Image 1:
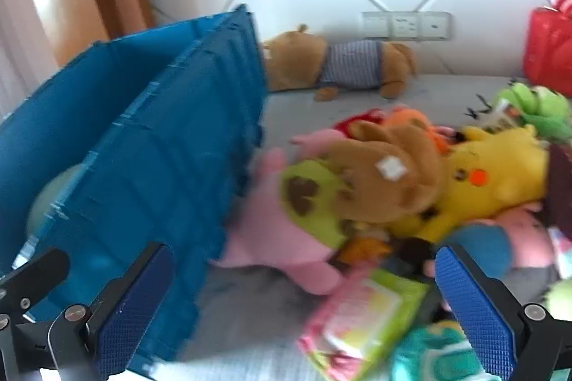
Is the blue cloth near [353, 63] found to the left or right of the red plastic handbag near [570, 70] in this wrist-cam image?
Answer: left
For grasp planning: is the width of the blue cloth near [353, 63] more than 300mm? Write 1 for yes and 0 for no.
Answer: 0
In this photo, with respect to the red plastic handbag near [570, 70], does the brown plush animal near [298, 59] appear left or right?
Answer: left
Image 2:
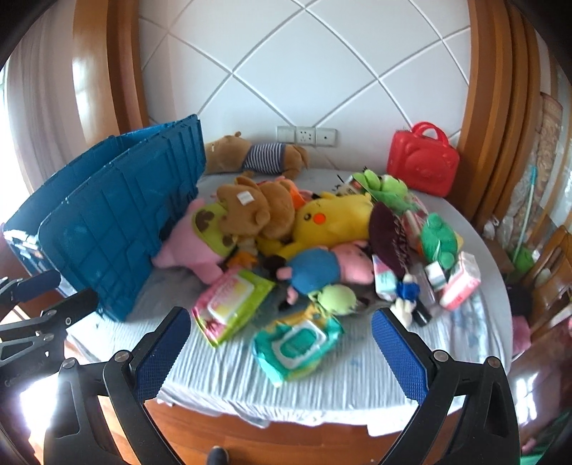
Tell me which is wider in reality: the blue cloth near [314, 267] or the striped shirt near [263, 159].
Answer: striped shirt
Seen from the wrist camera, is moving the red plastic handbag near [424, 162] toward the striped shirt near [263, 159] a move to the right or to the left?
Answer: left
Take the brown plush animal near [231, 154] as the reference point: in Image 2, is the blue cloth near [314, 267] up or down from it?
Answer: down
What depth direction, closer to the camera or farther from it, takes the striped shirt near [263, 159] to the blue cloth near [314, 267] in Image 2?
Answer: closer
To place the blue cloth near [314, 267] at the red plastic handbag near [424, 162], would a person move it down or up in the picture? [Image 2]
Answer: up
